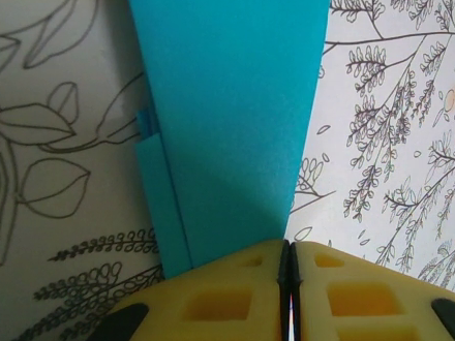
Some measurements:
Question: Euclidean distance, fingertips → the paper near <226, 49>, in m? Leave out the unit.
Answer: 0.053

